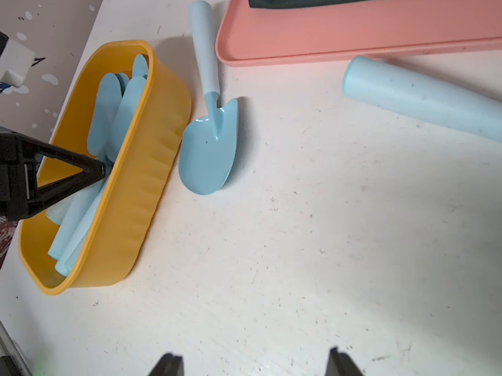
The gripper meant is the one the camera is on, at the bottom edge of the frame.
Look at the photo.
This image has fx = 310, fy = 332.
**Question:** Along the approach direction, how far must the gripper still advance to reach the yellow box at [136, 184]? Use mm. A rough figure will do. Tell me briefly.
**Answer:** About 203 millimeters, forward only.

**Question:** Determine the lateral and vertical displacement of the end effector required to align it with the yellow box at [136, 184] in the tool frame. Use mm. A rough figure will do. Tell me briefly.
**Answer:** Go 111 millimeters to the left and 40 millimeters down.

